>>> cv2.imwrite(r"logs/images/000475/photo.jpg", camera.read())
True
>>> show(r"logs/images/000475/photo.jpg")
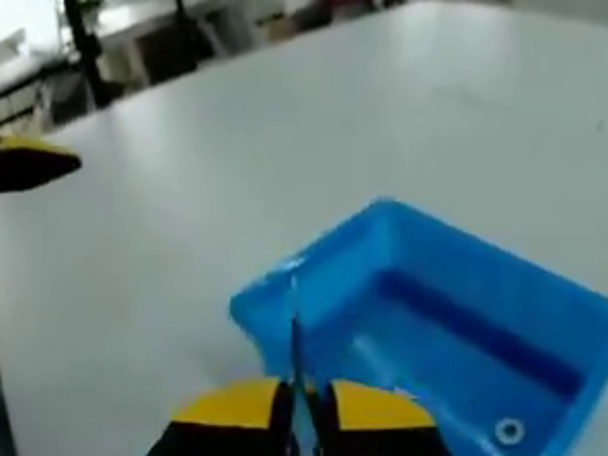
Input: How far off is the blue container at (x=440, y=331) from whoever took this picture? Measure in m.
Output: 0.242 m
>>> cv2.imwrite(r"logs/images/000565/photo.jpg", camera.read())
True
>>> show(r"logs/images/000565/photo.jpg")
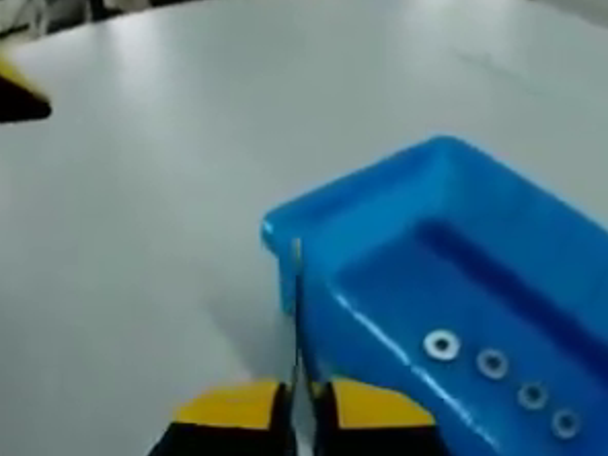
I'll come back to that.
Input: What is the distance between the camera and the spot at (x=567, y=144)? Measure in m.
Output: 0.326 m
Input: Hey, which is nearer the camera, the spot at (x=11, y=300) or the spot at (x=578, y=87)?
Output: The spot at (x=11, y=300)
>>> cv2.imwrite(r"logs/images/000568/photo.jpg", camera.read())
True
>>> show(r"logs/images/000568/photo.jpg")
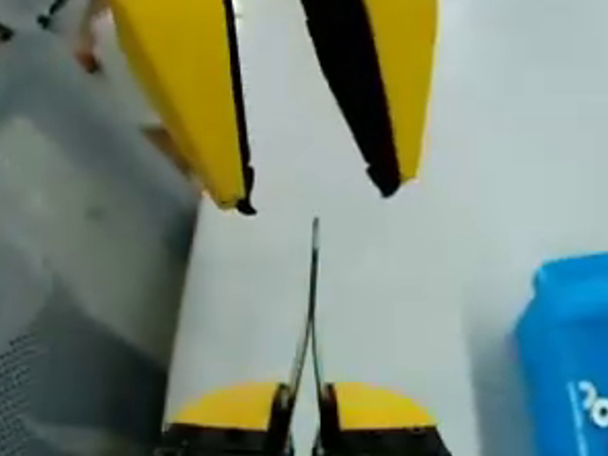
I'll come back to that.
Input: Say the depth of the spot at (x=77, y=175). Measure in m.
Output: 0.229 m
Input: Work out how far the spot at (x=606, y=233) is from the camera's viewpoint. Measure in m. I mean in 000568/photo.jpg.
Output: 0.251 m
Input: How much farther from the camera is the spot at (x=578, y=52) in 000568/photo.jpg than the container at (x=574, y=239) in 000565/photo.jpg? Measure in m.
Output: 0.210 m
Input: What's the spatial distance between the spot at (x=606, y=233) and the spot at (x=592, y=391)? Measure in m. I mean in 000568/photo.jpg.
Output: 0.118 m
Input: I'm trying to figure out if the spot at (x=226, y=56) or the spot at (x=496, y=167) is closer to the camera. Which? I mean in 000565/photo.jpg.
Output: The spot at (x=496, y=167)
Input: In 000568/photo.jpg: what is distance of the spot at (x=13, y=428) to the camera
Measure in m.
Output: 0.177 m
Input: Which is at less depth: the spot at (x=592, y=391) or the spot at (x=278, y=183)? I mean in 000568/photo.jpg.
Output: The spot at (x=592, y=391)
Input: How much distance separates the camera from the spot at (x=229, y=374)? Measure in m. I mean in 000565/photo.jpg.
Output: 0.178 m
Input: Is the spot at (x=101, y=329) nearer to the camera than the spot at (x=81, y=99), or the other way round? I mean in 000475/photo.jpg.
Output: The spot at (x=101, y=329)
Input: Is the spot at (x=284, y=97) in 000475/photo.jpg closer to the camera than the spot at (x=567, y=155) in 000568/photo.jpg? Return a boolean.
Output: False
